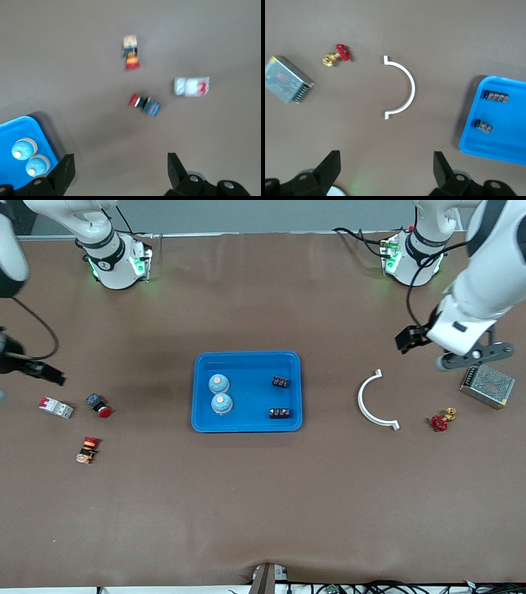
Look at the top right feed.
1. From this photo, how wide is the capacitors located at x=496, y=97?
2.9 centimetres
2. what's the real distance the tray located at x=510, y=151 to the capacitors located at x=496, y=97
22.2 centimetres
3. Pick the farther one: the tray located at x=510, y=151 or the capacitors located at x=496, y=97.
the tray
